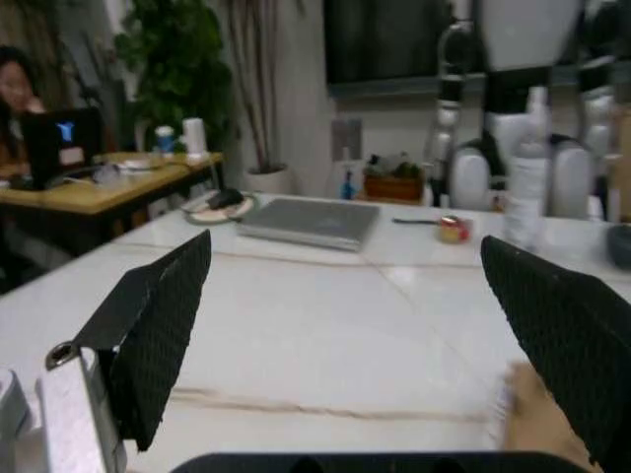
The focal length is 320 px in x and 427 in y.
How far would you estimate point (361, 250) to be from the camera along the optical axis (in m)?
0.617

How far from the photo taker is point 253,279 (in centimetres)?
57.2

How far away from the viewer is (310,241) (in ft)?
2.156

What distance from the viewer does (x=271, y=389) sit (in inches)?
14.39

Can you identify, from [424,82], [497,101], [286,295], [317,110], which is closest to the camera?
[286,295]

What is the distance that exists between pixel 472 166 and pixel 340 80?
1.587 meters

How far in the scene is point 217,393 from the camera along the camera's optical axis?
0.369m

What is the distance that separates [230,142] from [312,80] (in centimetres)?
94.0

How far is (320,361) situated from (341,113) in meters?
2.113

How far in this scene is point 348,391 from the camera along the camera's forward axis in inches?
13.94

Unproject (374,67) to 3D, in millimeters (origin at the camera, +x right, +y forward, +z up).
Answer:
(408, 2040, 830)

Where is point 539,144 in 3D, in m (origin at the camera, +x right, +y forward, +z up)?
(0.362, 0.494, 0.112)

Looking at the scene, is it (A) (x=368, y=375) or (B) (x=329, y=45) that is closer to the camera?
(A) (x=368, y=375)

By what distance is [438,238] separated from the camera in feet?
2.063

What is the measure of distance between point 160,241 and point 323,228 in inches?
15.25

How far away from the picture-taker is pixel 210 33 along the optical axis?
7.425 ft

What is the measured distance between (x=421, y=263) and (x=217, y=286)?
364 millimetres

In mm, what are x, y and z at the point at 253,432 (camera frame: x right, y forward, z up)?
(-59, 324, -149)

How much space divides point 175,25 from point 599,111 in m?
2.466

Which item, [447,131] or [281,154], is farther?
[281,154]

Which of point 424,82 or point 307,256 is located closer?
point 307,256

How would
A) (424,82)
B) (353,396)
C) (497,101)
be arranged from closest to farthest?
(353,396)
(497,101)
(424,82)

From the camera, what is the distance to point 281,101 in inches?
101.07
